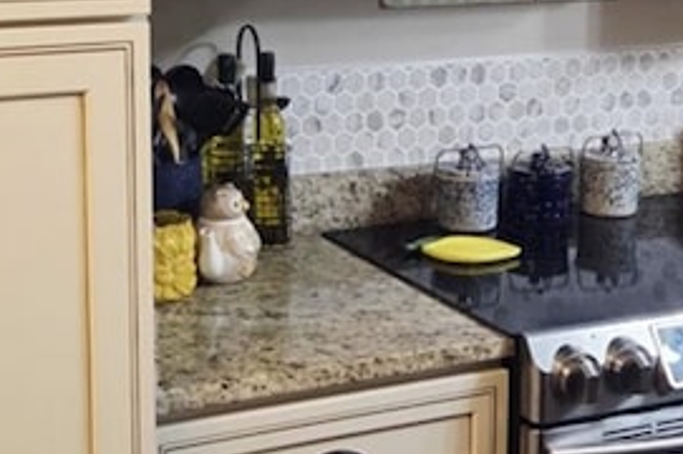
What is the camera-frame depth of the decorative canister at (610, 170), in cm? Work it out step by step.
Edge pixels: (613, 130), (613, 220)
Real size across the line of sight: about 16.8 cm
Size in the image = 220 - 130 = 90 px
Focal length: about 1380 px
Depth = focal length * real size / size in the image = 1380 * 16.8 / 90 = 257.6 cm
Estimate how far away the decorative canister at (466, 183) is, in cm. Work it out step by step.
Edge pixels: (468, 144), (468, 235)
Real size across the line of sight: about 15.9 cm
Size in the image = 235 - 144 = 91 px
Depth = focal length * real size / size in the image = 1380 * 15.9 / 91 = 241.1 cm
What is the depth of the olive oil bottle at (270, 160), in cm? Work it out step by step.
Edge pixels: (271, 52), (270, 245)
Real size across the line of sight: about 32.2 cm
Size in the image = sqrt((271 - 270)^2 + (245 - 52)^2) = 193 px
Depth = focal length * real size / size in the image = 1380 * 32.2 / 193 = 230.2 cm
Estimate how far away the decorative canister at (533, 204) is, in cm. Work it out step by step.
Edge pixels: (538, 149), (538, 248)
Real size across the line of sight: about 17.3 cm
Size in the image = 248 - 149 = 99 px
Depth = focal length * real size / size in the image = 1380 * 17.3 / 99 = 241.2 cm
